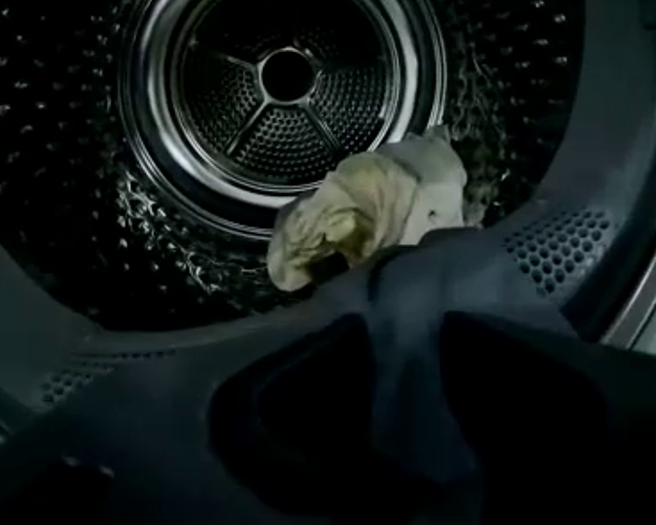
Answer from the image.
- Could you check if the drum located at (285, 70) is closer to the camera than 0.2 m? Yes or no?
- No
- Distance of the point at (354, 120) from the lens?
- 0.455 m or so.
